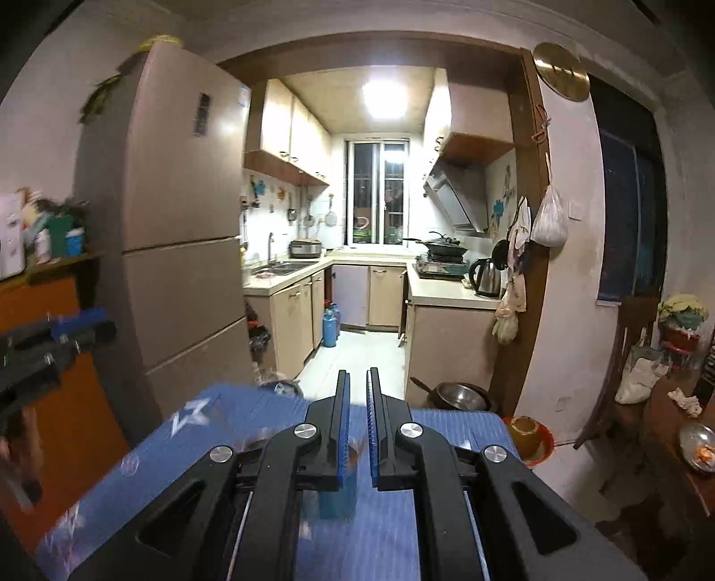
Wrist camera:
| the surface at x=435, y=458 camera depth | 7.4 cm |
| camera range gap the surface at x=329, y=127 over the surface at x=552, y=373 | 159.3 cm |
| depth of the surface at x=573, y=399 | 110.9 cm |
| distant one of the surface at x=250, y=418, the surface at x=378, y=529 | the surface at x=250, y=418 |
